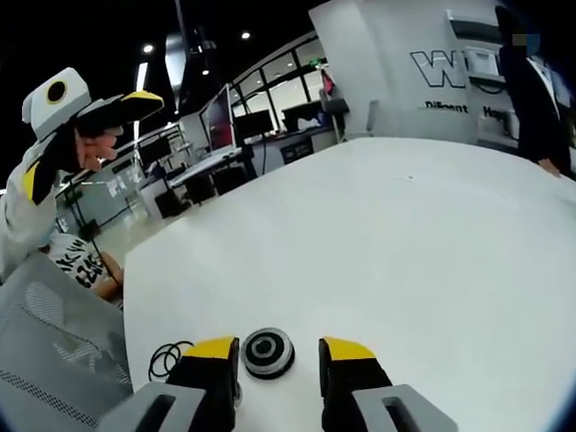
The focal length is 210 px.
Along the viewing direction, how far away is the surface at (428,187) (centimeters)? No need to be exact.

35

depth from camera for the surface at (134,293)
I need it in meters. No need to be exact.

0.27

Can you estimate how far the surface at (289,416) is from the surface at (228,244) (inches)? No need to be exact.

11

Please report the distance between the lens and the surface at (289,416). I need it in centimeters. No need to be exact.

10

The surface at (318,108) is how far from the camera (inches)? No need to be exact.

99

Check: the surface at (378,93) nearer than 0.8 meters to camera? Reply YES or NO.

NO.

